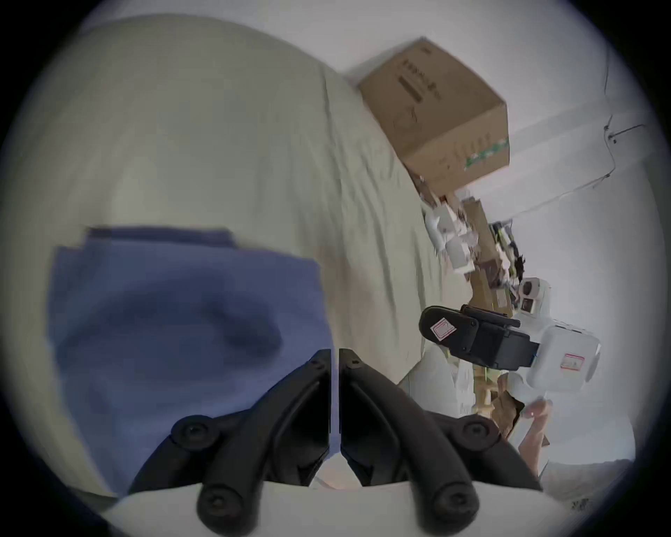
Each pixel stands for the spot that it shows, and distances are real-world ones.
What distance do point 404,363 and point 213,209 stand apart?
1.097 ft

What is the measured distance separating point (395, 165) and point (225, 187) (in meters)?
0.573

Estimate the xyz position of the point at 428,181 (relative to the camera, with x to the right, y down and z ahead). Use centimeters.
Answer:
(45.5, -42.7, 84.2)

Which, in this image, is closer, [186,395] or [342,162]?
[186,395]

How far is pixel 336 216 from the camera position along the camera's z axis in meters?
0.269

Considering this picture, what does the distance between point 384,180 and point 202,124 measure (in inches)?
15.86

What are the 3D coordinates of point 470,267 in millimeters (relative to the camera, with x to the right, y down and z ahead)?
(580, -9, 730)

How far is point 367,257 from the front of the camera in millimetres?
292

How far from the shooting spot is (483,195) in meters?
1.865

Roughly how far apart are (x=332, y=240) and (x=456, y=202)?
4.448ft

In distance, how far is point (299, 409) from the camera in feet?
0.200

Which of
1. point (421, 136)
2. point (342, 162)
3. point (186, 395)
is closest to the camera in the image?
point (186, 395)

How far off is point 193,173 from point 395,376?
14.15 inches

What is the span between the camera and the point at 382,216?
1.215ft

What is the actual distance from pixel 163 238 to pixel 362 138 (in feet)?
1.672

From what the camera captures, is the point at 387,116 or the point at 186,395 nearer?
the point at 186,395

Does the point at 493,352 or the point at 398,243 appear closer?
the point at 493,352

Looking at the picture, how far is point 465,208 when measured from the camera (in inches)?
54.81

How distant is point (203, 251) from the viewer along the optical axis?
13.4 centimetres

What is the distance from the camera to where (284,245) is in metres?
0.197

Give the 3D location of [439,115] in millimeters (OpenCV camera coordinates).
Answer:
(387, -576, 529)

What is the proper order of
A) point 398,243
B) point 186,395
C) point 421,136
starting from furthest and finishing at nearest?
point 421,136, point 398,243, point 186,395

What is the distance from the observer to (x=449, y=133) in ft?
1.730
